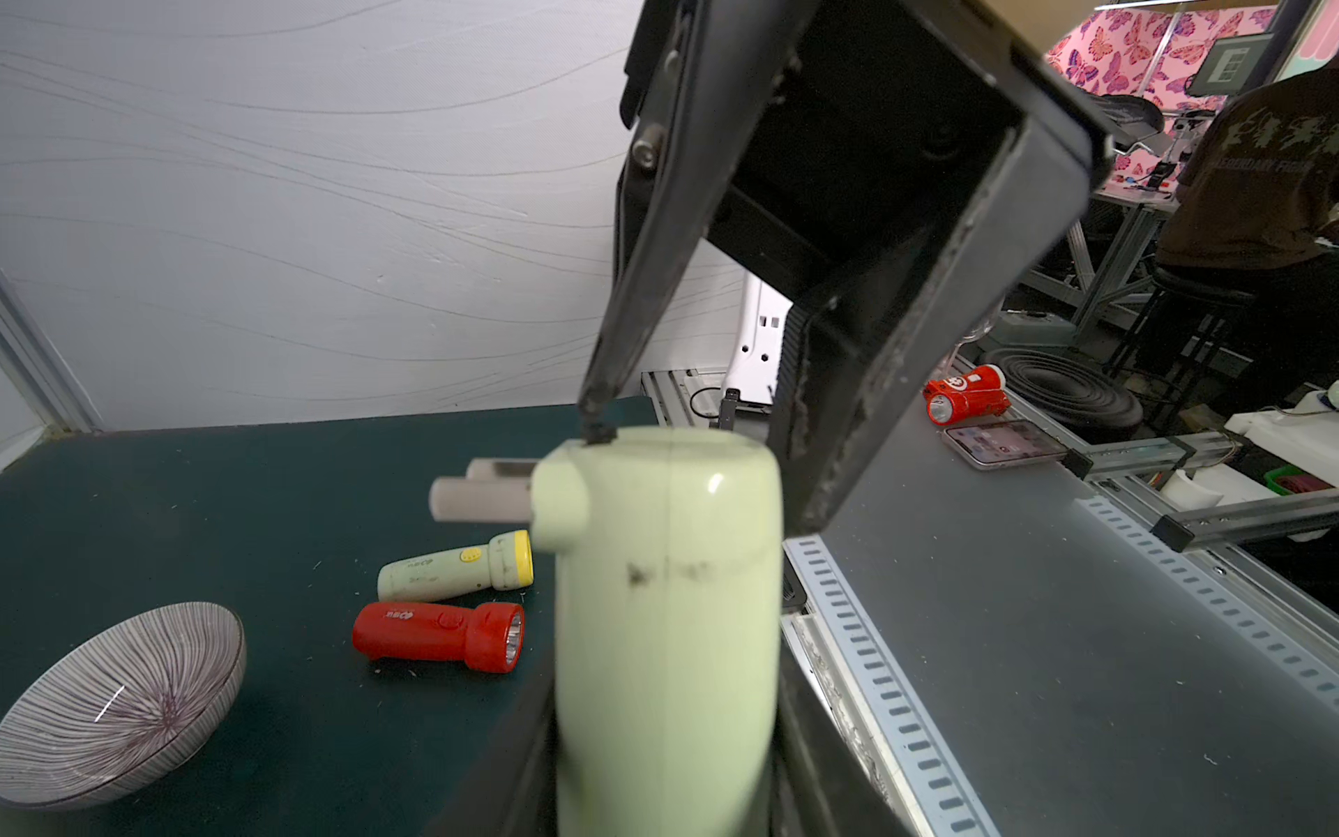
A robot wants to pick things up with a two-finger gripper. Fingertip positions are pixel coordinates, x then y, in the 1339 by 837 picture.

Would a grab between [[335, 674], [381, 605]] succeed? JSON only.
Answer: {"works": false, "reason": "off_balance"}

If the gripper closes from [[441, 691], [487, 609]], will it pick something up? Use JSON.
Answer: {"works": true}

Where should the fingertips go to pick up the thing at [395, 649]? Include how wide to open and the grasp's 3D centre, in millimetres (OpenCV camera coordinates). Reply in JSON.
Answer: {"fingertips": [[440, 699], [460, 600]], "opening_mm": 76, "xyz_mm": [-164, 176, 365]}

